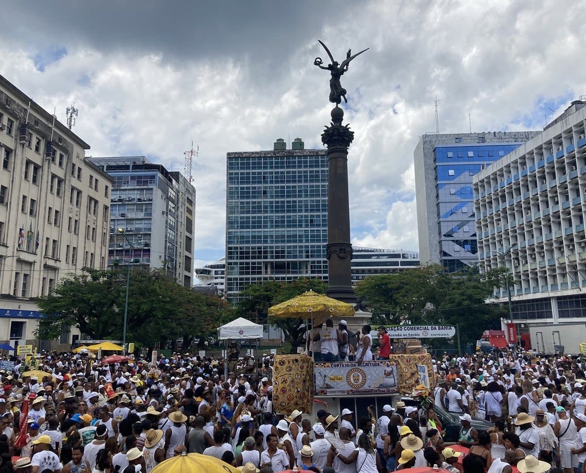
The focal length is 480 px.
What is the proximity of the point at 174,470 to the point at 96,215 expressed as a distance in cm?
5881

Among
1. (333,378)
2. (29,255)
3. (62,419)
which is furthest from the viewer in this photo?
(29,255)

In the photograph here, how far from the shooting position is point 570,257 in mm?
50469

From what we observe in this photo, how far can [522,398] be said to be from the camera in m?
12.4

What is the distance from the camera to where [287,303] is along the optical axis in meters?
15.6

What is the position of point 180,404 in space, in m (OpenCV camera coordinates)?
(-2.70, 4.04, 11.46)

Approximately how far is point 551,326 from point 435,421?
1809 inches

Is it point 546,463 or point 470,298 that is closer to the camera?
point 546,463

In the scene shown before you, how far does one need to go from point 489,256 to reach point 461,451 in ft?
207

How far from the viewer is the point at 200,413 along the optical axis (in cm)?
934

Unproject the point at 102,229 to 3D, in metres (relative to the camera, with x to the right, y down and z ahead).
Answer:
(-23.60, -0.86, 59.19)

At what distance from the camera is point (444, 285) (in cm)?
4891

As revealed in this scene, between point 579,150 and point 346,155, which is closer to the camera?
point 346,155

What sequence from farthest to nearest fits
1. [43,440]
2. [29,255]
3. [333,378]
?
[29,255] > [333,378] > [43,440]

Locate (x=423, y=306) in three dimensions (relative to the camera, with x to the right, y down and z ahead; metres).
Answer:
(13.42, 7.23, 49.19)

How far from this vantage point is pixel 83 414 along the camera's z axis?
10.5 m

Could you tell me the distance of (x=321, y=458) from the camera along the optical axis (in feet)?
26.3

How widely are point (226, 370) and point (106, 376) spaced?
4880 mm

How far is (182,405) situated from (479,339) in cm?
4398

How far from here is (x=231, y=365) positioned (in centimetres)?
2348

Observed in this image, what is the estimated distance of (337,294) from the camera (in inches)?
773

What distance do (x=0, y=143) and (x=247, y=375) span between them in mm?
33993

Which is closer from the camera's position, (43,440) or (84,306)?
(43,440)
